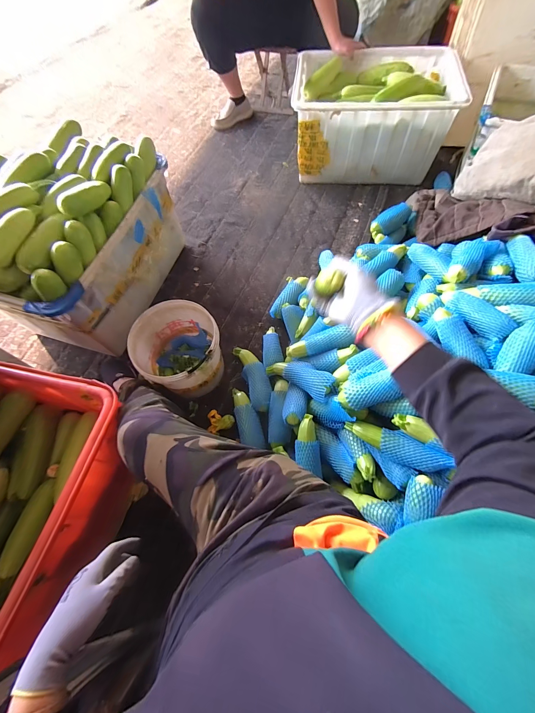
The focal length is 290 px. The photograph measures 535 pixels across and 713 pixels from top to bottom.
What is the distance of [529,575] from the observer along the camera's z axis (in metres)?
0.16

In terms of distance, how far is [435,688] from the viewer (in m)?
0.14

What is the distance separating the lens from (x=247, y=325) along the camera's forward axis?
112.3 centimetres

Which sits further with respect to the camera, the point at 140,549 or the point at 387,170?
the point at 387,170

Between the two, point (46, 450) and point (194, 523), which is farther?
point (46, 450)

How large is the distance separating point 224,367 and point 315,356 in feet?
1.11

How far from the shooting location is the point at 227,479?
51.1cm

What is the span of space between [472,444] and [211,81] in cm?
271.1

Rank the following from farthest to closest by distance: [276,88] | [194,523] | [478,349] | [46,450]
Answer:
[276,88] > [46,450] > [478,349] > [194,523]

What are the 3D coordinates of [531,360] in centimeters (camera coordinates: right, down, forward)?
(58.7, 0.8, 64.2)

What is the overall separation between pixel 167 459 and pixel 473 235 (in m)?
1.14

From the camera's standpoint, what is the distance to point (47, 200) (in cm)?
80.0

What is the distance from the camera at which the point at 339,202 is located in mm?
1398

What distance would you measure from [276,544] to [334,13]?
6.574 feet

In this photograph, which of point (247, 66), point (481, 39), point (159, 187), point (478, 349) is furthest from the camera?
point (247, 66)

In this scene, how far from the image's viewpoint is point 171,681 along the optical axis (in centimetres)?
20.6

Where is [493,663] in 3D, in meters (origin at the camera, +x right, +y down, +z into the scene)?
(0.103, 0.140, 0.132)

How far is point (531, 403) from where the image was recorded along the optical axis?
22.83 inches

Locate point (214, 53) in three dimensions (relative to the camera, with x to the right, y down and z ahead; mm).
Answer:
(-258, -1487, 1418)

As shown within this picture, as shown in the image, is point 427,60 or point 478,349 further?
point 427,60

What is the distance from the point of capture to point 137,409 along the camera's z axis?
2.063ft

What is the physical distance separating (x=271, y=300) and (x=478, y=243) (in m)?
0.70

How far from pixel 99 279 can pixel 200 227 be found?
0.67 metres
